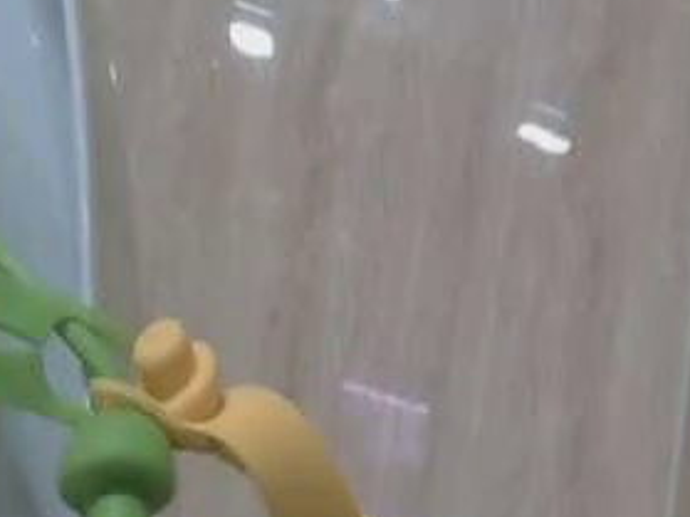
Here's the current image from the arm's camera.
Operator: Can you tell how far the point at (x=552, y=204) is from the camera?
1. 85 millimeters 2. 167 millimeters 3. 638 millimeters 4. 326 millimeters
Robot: 3. 638 millimeters
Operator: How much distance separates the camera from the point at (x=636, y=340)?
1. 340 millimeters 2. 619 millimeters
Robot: 2. 619 millimeters
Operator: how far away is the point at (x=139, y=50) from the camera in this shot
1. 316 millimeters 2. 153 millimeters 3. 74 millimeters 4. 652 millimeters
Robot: 4. 652 millimeters
